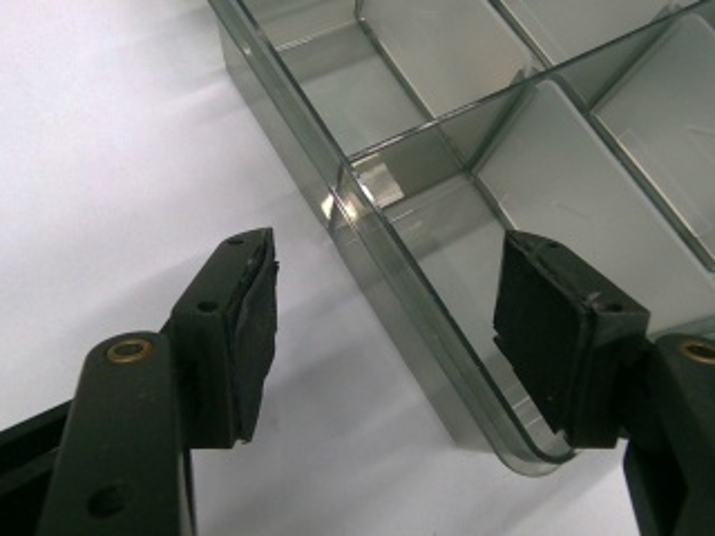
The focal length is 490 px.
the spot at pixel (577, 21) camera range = 14.3 cm
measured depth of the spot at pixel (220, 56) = 14.6 cm
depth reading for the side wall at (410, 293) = 8.9 cm
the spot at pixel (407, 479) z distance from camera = 11.3 cm
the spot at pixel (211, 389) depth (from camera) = 6.9 cm
